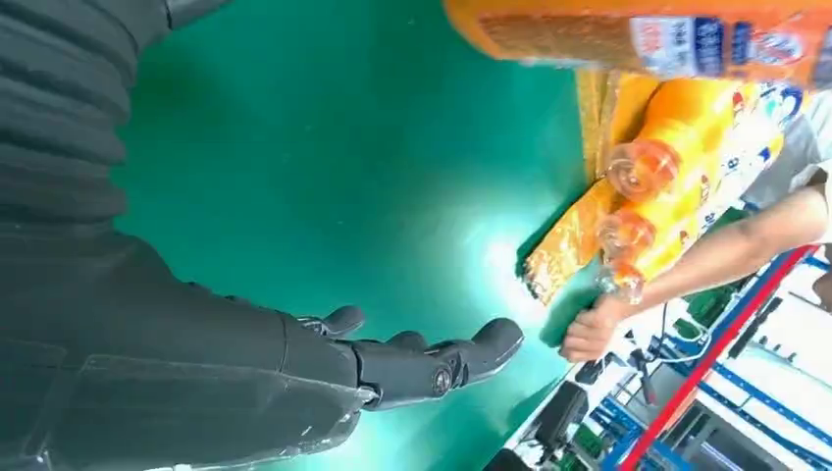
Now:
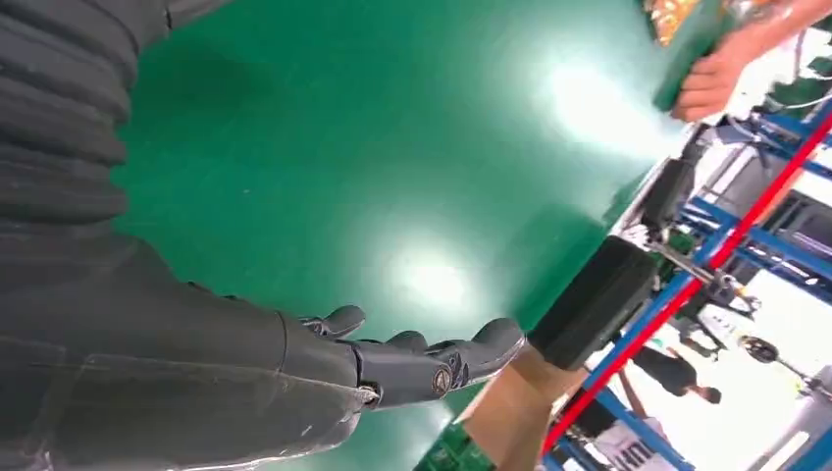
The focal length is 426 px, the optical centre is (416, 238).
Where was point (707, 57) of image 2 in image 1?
[589, 310]
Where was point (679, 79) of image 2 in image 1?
[565, 324]
